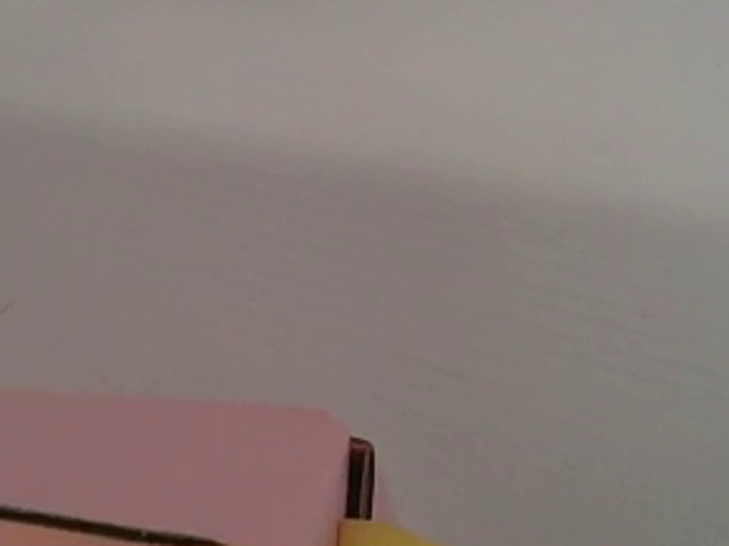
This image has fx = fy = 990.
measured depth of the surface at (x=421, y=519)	200 mm
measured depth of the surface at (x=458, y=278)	217 mm
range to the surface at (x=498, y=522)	199 mm
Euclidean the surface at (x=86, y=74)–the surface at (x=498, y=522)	147 mm
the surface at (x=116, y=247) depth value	228 mm
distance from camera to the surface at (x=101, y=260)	227 mm
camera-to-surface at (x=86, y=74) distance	246 mm
